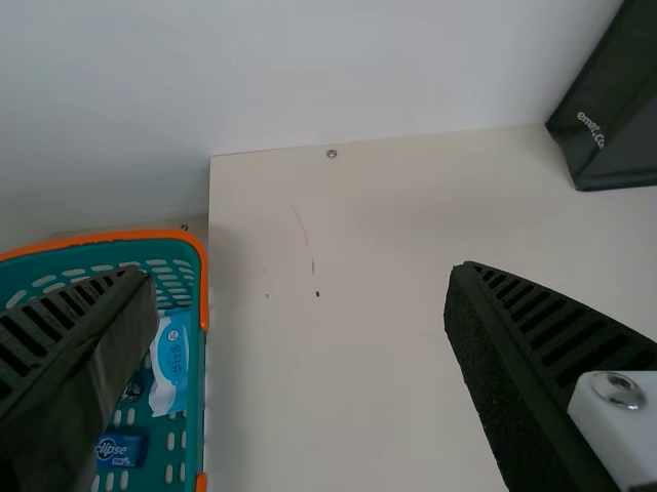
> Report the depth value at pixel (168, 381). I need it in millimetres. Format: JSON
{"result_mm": 504}
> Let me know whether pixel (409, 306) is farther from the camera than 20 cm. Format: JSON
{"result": true}
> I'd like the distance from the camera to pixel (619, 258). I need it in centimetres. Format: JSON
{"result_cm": 47.9}
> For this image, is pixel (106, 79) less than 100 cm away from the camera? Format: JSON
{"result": true}
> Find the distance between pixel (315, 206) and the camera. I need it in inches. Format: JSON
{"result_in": 20.6}
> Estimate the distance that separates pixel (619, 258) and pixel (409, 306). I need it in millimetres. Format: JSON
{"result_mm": 267}
